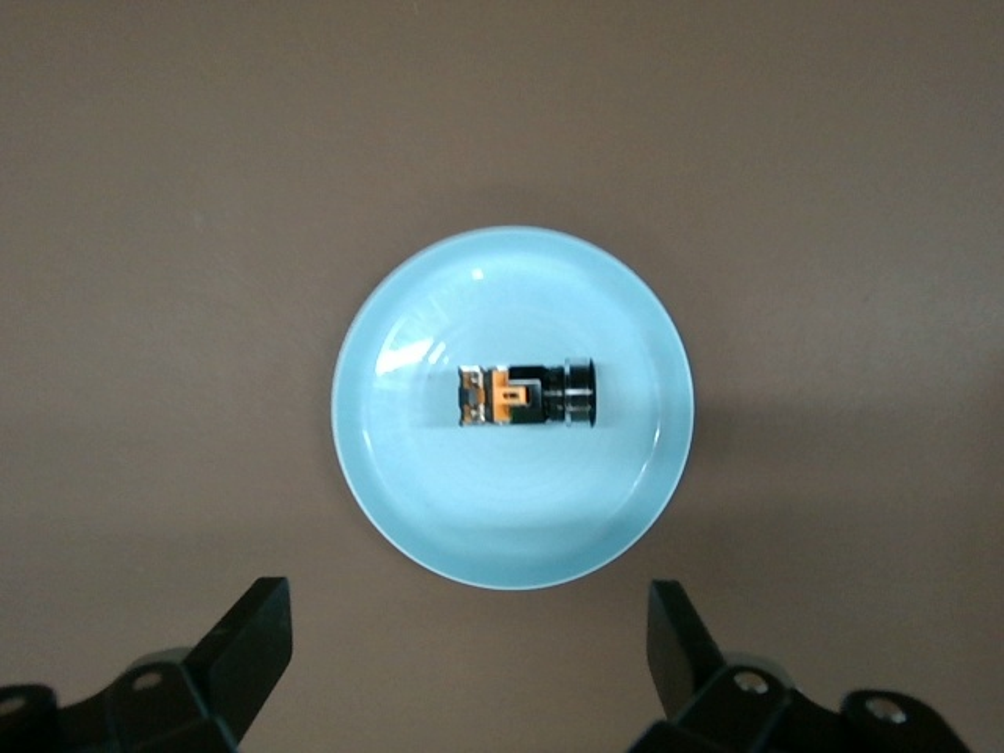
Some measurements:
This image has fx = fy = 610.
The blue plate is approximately 18.7 cm in width.
